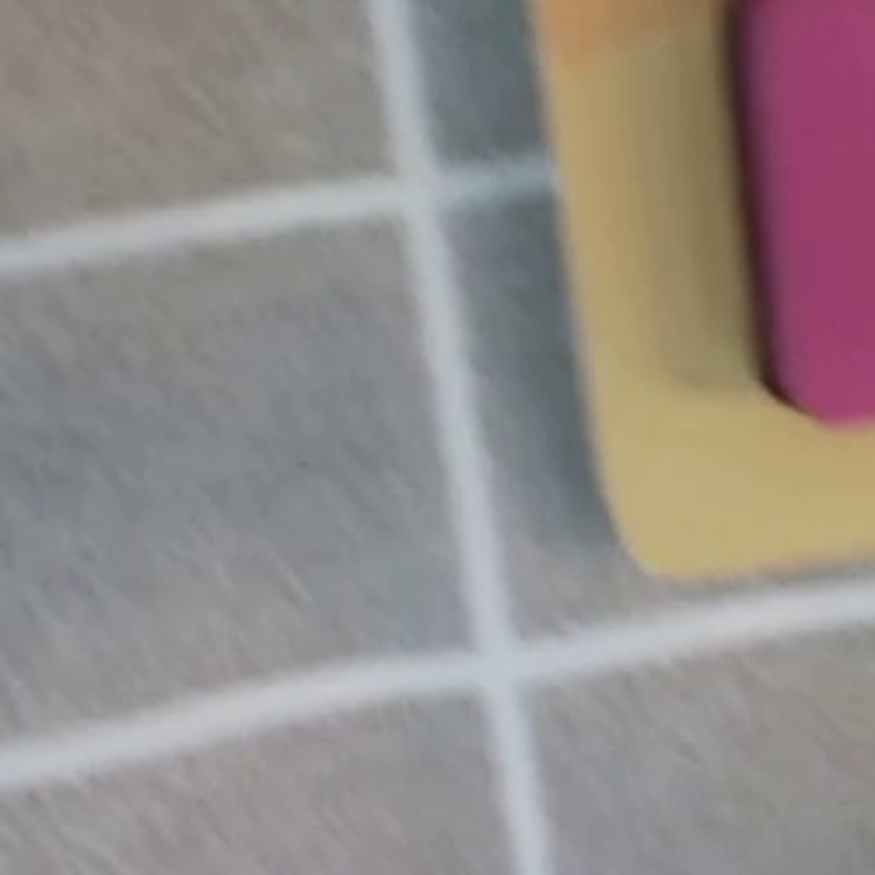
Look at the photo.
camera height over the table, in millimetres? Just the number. 162
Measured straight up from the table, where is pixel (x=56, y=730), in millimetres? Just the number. 0
